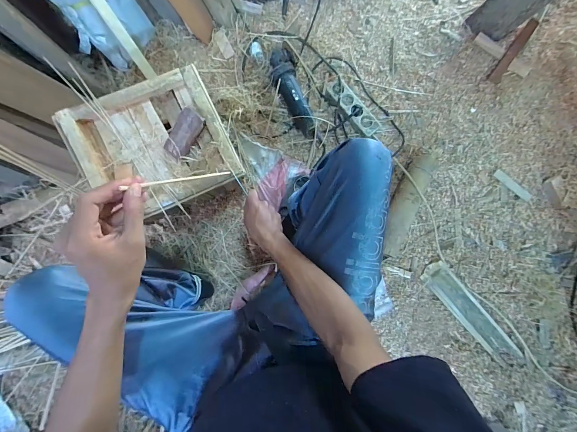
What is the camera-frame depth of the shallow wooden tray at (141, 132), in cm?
60.3
